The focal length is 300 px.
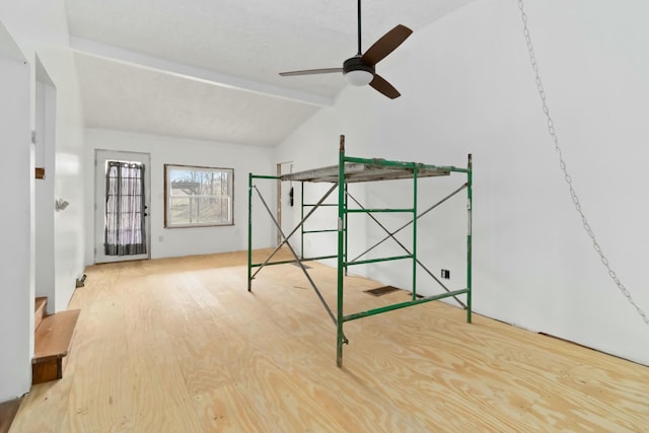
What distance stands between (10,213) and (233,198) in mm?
4820

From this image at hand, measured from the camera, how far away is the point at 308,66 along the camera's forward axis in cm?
376

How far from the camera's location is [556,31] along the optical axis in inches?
86.8

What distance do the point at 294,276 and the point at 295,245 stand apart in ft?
5.81

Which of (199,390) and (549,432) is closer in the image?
(549,432)

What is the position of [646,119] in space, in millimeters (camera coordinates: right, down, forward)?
(1994, -603, 1829)

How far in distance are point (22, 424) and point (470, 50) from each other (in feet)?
13.1

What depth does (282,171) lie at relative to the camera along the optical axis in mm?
6504

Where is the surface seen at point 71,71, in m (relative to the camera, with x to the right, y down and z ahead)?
(-2.68, -1.54, 3.13)

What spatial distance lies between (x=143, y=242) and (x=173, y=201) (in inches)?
36.8

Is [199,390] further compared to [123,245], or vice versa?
[123,245]

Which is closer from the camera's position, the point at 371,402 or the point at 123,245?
the point at 371,402

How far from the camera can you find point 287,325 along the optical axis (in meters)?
2.52

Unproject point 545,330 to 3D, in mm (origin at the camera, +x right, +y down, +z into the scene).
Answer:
(1753, 903, 2348)

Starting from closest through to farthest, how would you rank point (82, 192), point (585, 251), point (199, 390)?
point (199, 390), point (585, 251), point (82, 192)

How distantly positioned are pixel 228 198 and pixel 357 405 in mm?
5442

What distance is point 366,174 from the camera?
2.79 meters

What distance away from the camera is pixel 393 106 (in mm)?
3604

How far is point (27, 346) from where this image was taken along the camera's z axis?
1.56 meters

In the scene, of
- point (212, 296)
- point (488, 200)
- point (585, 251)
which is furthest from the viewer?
point (212, 296)

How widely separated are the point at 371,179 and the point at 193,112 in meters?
3.20

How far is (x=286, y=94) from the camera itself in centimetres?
441

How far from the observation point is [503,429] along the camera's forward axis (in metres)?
1.33
